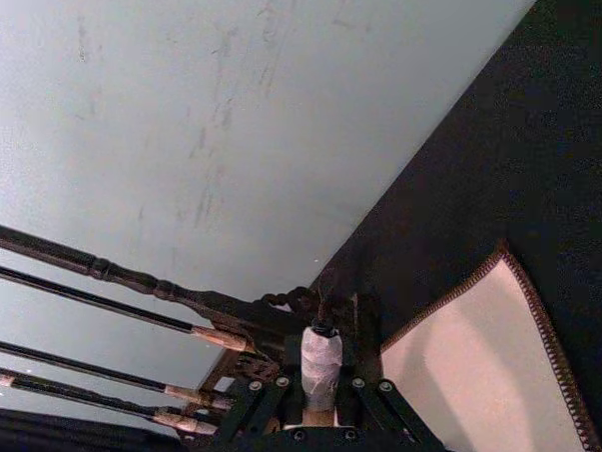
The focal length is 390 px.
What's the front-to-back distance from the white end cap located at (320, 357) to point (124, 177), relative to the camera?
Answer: 10 inches
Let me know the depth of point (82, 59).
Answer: 12 inches
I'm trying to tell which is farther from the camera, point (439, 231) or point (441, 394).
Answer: point (439, 231)
